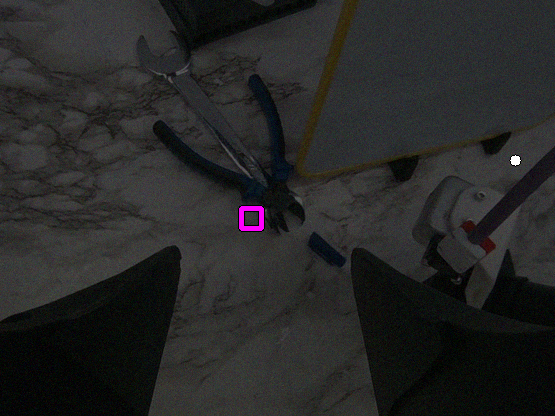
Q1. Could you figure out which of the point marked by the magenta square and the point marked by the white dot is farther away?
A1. The farther one is the point marked by the white dot.

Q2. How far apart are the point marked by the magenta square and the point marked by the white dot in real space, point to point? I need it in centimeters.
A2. ~35cm

